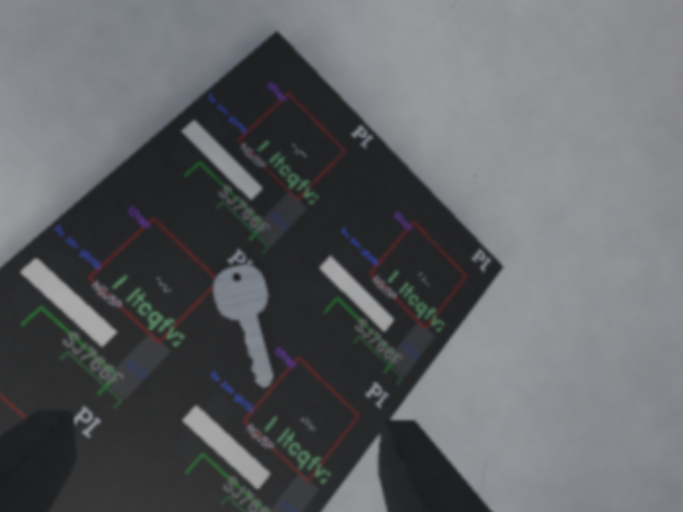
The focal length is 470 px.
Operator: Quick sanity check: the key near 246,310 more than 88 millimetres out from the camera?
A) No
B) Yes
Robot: B) Yes
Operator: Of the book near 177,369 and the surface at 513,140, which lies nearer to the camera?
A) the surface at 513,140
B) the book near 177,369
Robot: B) the book near 177,369
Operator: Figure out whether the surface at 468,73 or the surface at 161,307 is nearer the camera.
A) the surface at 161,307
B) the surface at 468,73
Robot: A) the surface at 161,307
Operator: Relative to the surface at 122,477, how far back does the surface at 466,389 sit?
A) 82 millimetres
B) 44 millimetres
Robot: A) 82 millimetres
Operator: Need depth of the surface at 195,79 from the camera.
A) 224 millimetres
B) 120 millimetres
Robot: A) 224 millimetres
